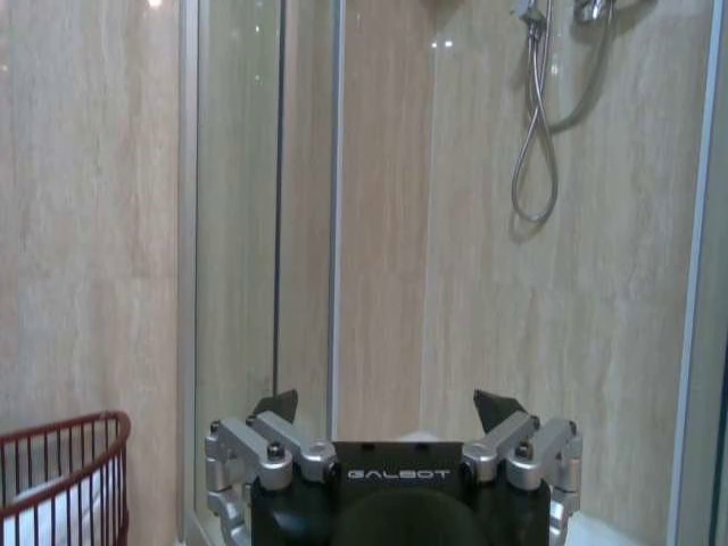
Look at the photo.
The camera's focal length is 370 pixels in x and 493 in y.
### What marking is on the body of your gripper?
The word GALBOT

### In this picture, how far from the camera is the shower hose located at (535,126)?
41.8 in

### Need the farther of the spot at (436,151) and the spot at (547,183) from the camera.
The spot at (436,151)

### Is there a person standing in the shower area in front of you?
No, nobody is visible in the shower area.

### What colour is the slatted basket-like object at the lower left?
It is dark reddish-brown.

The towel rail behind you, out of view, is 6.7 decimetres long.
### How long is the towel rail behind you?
6.7 decimetres

